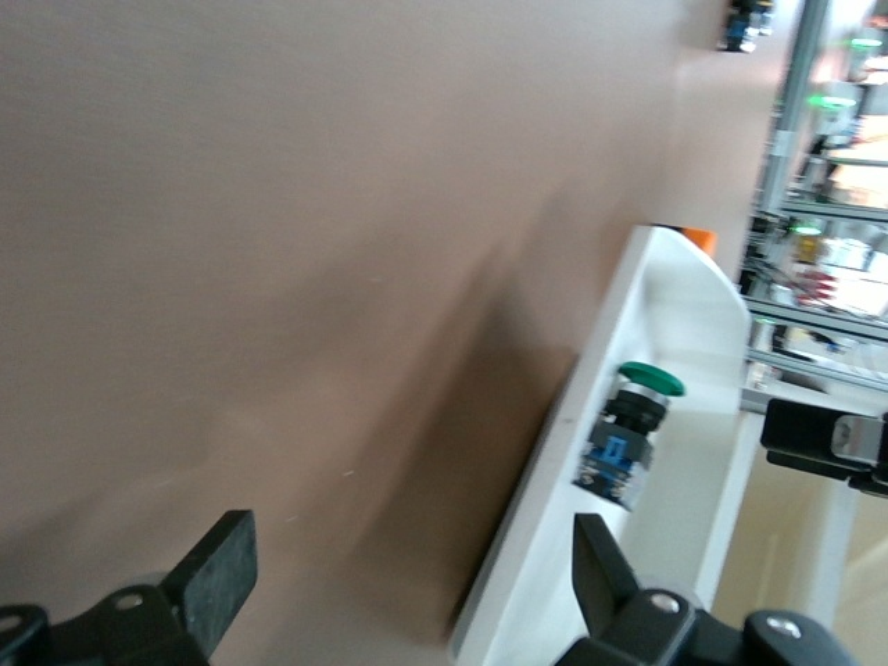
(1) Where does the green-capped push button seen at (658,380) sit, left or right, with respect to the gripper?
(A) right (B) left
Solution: A
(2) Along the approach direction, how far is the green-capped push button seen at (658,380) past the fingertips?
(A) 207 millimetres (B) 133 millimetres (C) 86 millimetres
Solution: A
